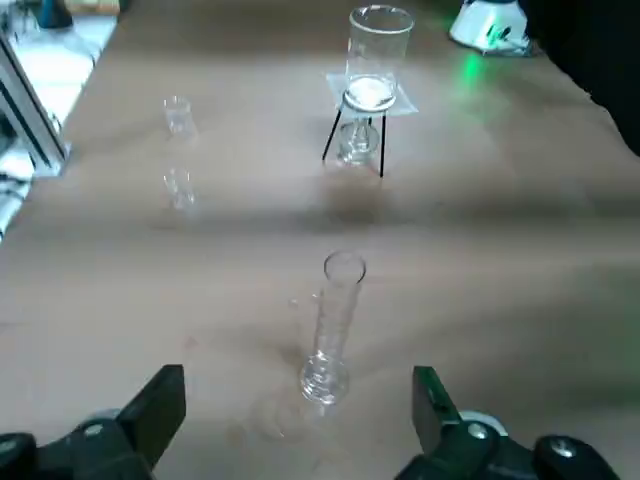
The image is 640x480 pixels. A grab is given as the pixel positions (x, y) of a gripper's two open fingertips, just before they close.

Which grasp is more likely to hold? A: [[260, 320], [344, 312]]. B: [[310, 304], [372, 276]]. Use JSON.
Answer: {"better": "B", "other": "finger_hits_object"}

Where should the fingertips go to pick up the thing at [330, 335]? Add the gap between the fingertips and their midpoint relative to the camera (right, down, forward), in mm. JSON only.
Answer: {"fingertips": [[310, 277], [373, 290]], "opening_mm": 51, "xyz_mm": [16, 30, 307]}

